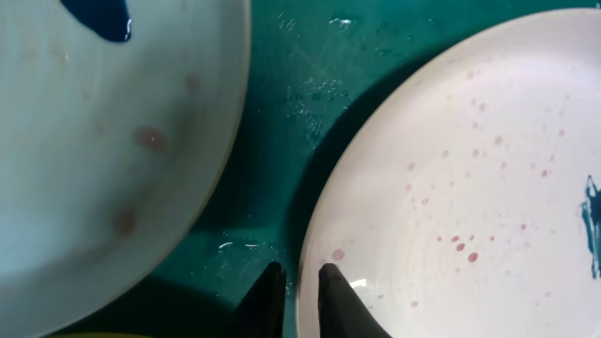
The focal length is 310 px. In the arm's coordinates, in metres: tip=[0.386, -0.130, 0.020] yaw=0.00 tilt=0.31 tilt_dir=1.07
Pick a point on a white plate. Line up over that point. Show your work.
White plate: at (470, 160)
Where the gripper would land: (291, 246)
Offset right in the image ≈ 0.066 m
Offset up in the image ≈ 0.034 m
Image right, in the arm's axes = (cos(yaw), sin(yaw)) = (cos(0.00), sin(0.00)) = (1.000, 0.000)
Image up, in the arm's axes = (-sin(yaw), cos(yaw)) = (0.000, 1.000)
Move = offset right × image right + offset up × image up = 0.066 × (1.000, 0.000) + 0.034 × (0.000, 1.000) = (0.066, 0.034) m
Target = tip + move = (0.386, -0.130) + (0.066, 0.034) = (0.452, -0.096) m
Distance to move = √(0.066² + 0.034²) = 0.074 m
Already lined up (within 0.02 m)? 0.074 ≥ 0.02, so no
